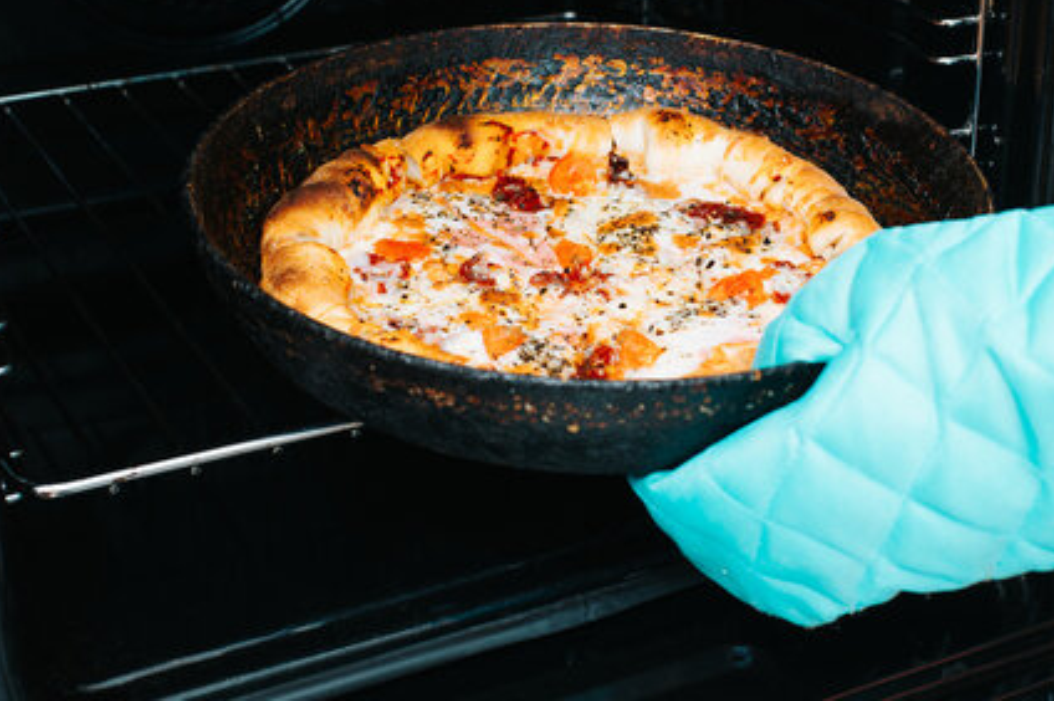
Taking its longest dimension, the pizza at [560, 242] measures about 21.9 cm.
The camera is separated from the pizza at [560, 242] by 78.6 cm.
